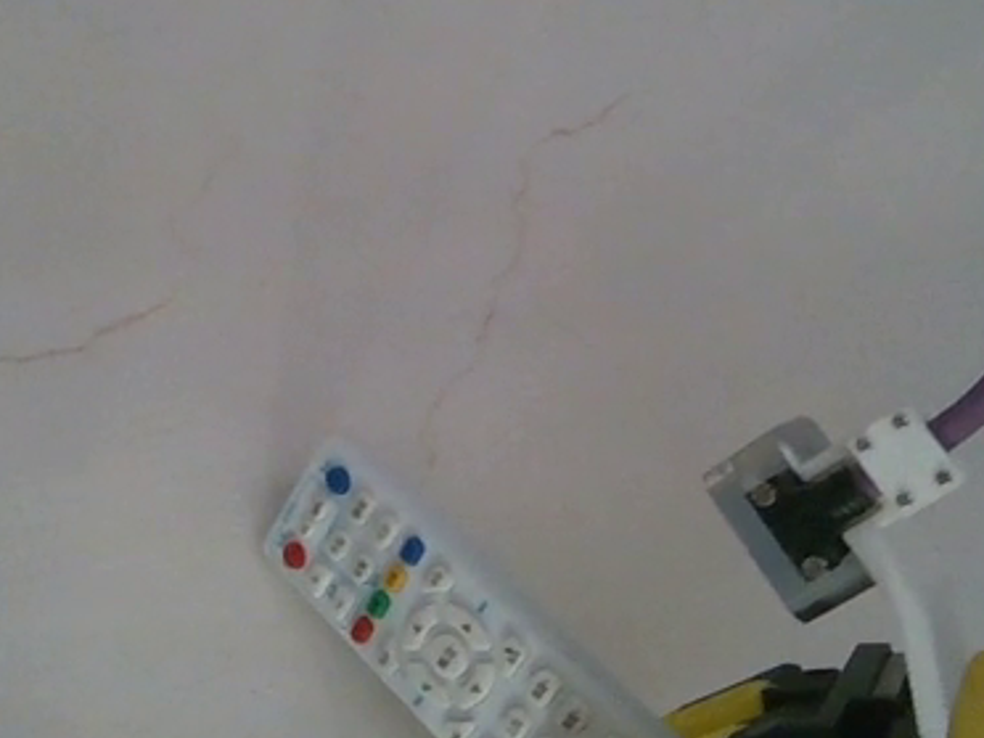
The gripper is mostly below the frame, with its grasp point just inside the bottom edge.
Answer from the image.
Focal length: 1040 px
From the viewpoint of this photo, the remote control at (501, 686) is 29.6 cm away.
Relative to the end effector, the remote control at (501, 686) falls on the right.
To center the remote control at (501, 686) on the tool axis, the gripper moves 2.3 cm right and 15.0 cm down.
